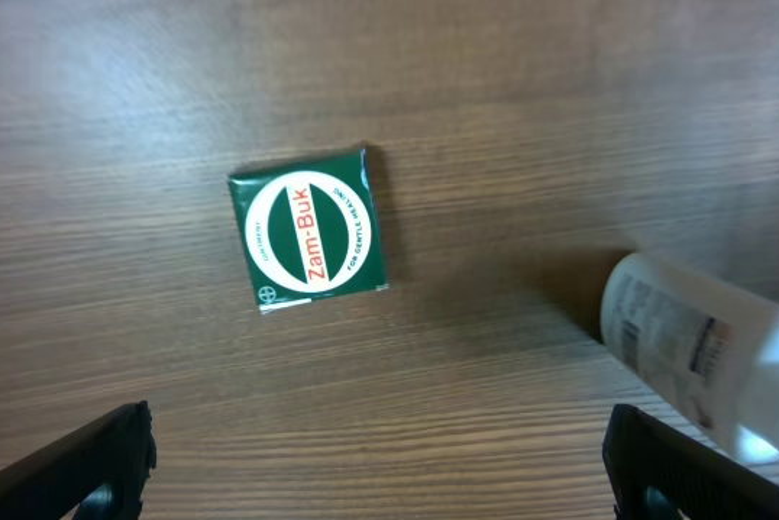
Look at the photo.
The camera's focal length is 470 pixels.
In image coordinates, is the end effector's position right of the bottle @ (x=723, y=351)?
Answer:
no
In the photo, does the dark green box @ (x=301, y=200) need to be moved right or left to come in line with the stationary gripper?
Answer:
right
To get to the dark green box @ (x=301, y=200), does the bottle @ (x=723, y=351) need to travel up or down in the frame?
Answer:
up
